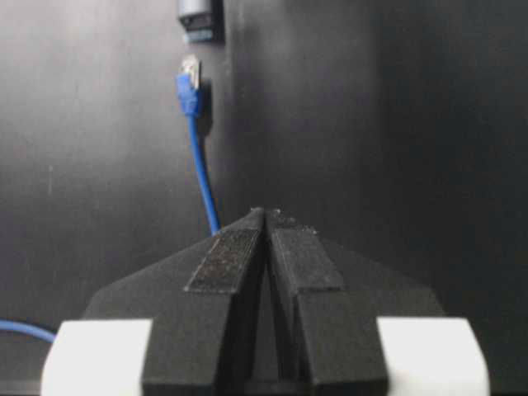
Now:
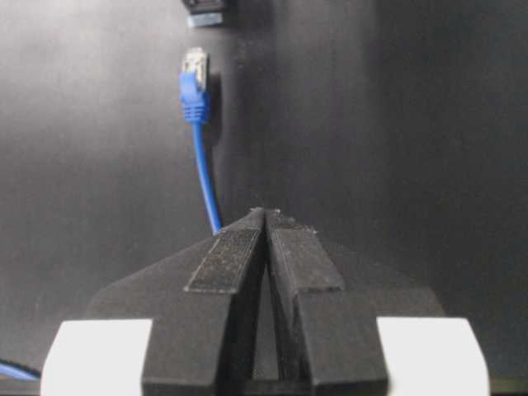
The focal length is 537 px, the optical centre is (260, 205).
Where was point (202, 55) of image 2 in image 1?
[195, 61]
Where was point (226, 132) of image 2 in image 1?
[215, 126]
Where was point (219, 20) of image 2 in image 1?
[210, 35]
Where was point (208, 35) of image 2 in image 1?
[200, 48]
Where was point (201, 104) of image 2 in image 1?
[195, 99]
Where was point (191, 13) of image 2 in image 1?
[186, 30]
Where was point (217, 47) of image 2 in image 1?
[207, 58]
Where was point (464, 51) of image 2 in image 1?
[413, 57]
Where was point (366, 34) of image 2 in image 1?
[331, 45]
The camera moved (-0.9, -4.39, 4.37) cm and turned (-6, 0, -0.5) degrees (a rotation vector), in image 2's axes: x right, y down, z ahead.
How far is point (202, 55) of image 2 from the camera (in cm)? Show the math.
In image 1: (195, 61)
Lens distortion: small
Corrected for the turn = (195, 61) rotated by (6, 0, 0.5) degrees = (194, -2)
Shift in y = -2 - 55 = -57 px
Pixels from centre = -2 - 205 = -207 px
Depth = (focal length · move down - pixels from centre · move ahead) / shift = (537 · (-4.39) - (-207) · 4.37) / (-57) = (-2357.43 - (-904.59)) / (-57) = -1452.84 / (-57) = 25.5 cm
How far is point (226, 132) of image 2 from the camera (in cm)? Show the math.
In image 1: (215, 126)
Lens distortion: small
Corrected for the turn = (215, 126) rotated by (6, 0, 0.5) degrees = (215, 67)
Shift in y = 67 - 132 = -65 px
Pixels from centre = 67 - 205 = -138 px
Depth = (focal length · move down - pixels from centre · move ahead) / shift = (537 · (-4.39) - (-138) · 4.37) / (-65) = (-2357.43 - (-603.06)) / (-65) = -1754.37 / (-65) = 27.0 cm
